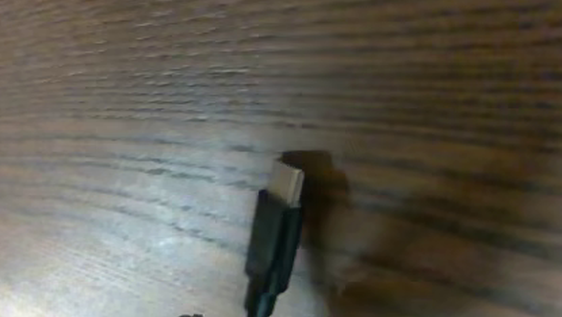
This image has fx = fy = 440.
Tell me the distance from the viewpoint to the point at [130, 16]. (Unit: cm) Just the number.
9.7
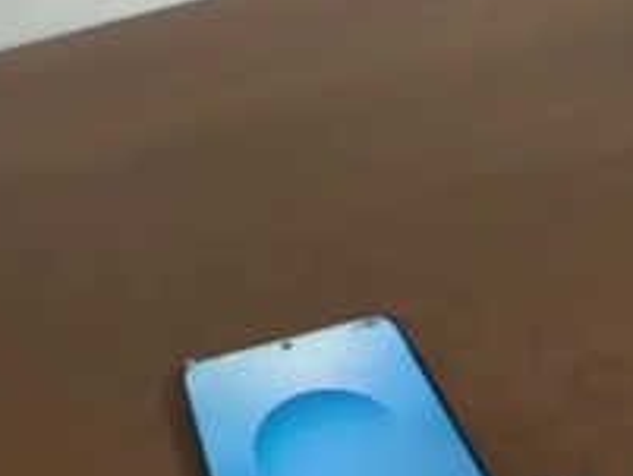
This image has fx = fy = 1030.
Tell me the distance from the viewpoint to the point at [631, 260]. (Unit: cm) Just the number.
38.9
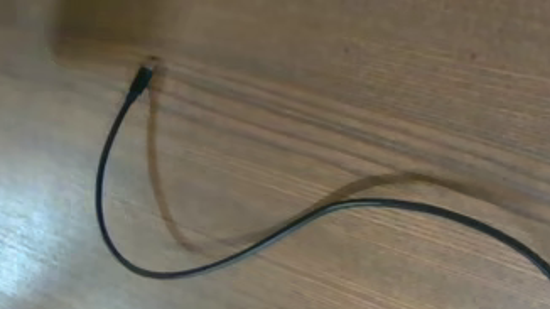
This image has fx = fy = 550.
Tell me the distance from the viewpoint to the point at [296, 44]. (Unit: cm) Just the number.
33.0
